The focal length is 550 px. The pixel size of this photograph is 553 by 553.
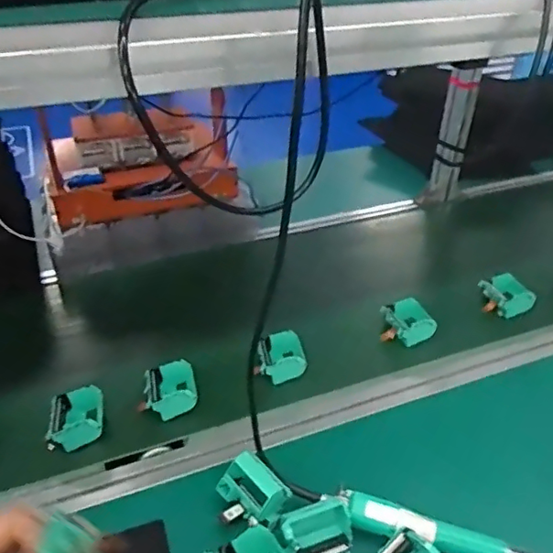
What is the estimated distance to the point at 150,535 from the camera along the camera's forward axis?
0.589 metres

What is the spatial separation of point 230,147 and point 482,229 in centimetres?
60.5

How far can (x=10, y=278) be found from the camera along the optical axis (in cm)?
103.9

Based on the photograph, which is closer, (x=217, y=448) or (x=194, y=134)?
(x=217, y=448)

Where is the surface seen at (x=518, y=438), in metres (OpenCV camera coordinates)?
(0.320, 0.214, 0.732)

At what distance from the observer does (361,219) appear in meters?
1.213

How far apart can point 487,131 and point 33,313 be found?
3.372ft

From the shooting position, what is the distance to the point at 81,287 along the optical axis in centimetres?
100.2

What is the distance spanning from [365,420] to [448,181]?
2.191 ft

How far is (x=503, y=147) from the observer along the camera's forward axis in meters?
1.235

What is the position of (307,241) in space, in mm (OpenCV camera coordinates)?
(64, -73, 1154)

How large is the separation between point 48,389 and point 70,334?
14.6cm

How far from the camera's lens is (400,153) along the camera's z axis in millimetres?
1534

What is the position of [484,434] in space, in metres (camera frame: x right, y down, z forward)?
(0.278, 0.211, 0.741)

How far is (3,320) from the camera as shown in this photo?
3.652 ft

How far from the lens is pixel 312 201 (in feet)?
5.021

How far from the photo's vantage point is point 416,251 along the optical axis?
1.246m

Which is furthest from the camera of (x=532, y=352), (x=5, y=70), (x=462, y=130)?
(x=462, y=130)

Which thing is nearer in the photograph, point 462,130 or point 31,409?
point 31,409

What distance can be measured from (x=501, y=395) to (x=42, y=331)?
90.5 cm

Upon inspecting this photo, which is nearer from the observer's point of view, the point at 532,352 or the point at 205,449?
the point at 205,449

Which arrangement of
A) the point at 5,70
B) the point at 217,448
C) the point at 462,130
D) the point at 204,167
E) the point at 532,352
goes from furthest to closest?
the point at 462,130 → the point at 204,167 → the point at 532,352 → the point at 217,448 → the point at 5,70

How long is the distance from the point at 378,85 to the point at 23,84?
3.761 ft
